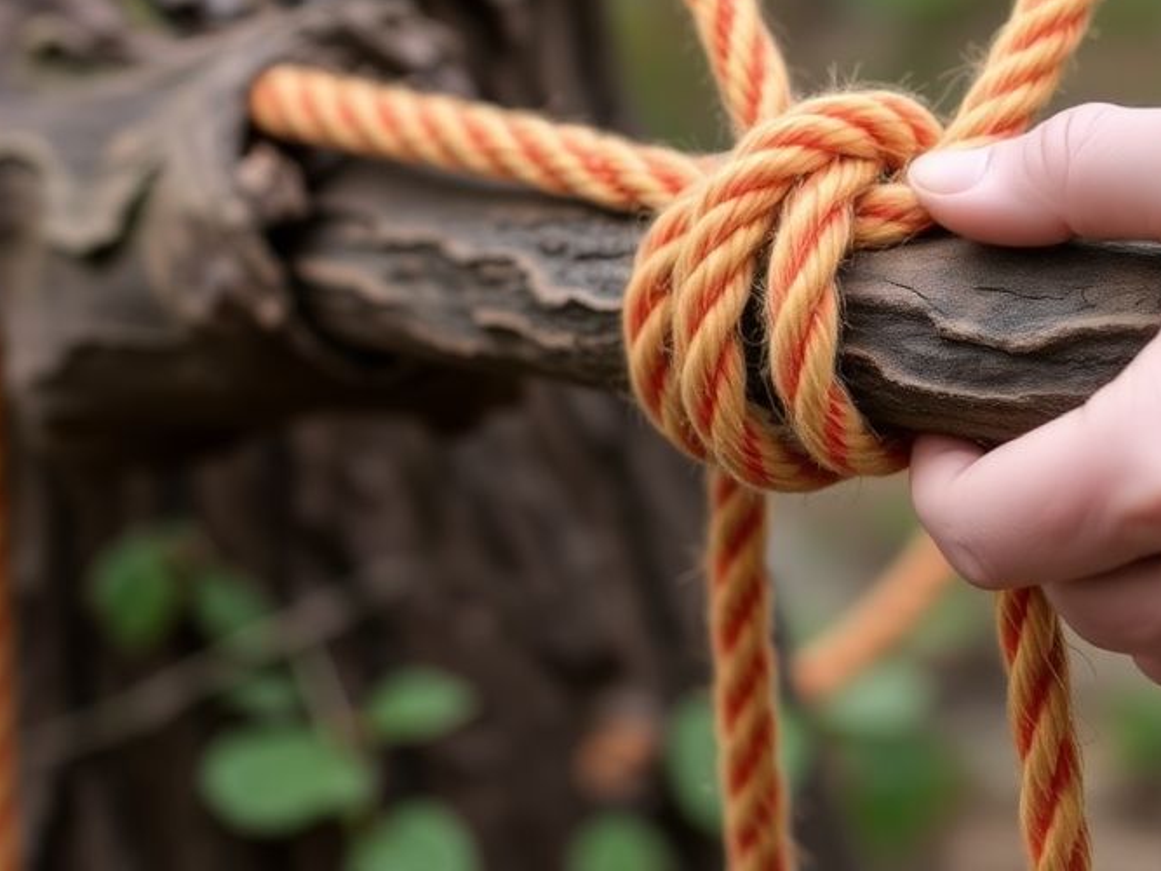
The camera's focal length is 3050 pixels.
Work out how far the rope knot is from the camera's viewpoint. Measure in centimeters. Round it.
49
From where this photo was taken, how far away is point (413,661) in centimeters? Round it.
74
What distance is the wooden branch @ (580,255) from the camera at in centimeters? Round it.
54
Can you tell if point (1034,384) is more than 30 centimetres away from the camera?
Yep
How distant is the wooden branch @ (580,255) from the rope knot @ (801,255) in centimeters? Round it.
7
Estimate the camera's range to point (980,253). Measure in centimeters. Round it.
49
